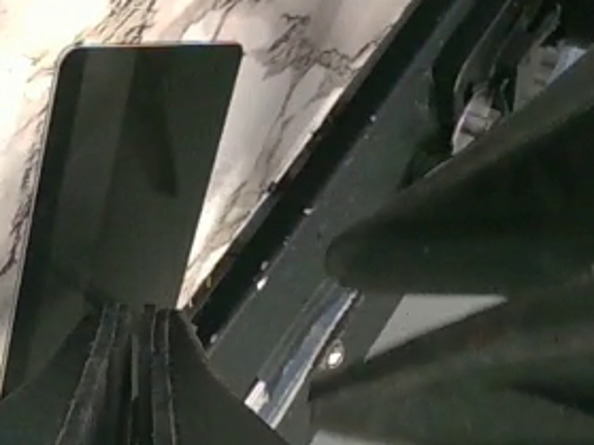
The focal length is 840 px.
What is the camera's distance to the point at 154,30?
14.7 cm

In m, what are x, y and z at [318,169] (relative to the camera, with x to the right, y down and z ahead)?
(0.006, -0.016, 0.255)

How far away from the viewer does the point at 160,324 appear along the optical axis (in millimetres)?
130

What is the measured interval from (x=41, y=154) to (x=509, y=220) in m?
0.100

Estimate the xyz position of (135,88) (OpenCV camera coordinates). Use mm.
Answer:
(-29, -24, 148)

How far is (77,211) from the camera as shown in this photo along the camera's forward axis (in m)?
0.148

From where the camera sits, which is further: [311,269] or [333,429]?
[311,269]

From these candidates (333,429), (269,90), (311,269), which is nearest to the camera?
(333,429)

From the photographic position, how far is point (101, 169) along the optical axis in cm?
14.9

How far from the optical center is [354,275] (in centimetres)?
19.8

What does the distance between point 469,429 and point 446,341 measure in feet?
0.063

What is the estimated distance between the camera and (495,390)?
0.150 metres

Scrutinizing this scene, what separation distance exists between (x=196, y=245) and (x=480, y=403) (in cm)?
7.4

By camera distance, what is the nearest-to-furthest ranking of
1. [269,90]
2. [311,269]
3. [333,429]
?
[333,429], [269,90], [311,269]

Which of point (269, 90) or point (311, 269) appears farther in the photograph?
point (311, 269)

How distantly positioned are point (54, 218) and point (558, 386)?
0.296ft

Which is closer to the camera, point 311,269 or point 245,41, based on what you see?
point 245,41

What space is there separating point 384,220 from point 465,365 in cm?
4.8

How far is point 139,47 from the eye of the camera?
0.144m

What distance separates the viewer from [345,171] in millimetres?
260

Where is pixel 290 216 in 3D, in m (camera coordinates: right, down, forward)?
(-0.003, -0.002, 0.247)

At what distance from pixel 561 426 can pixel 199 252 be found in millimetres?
86

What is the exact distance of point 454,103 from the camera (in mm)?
297
